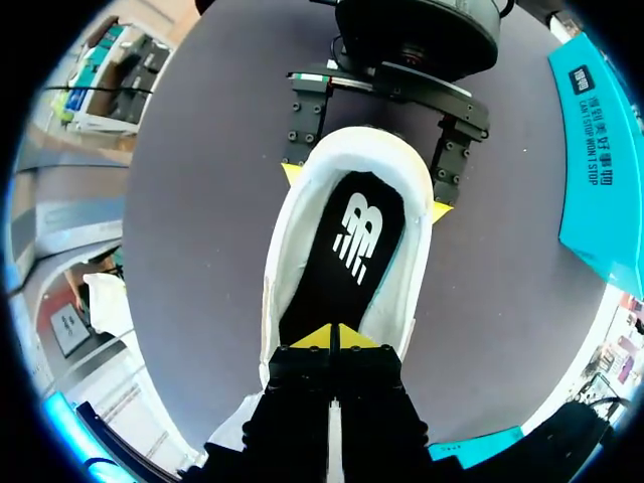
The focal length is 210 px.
Which is closest to the camera between pixel 214,188 and pixel 442,148?
I'd say pixel 442,148.
I need to know: is pixel 225,280 over 110 millimetres from the camera?
Yep
Pixel 477,347 — depth in millimetres?
About 196 millimetres from the camera.
Can you measure pixel 202,337 to pixel 442,148 in millimetres?
I'd say 338 millimetres.
Camera-to-pixel 508,332 range in millimetres?
I'd say 189 millimetres.
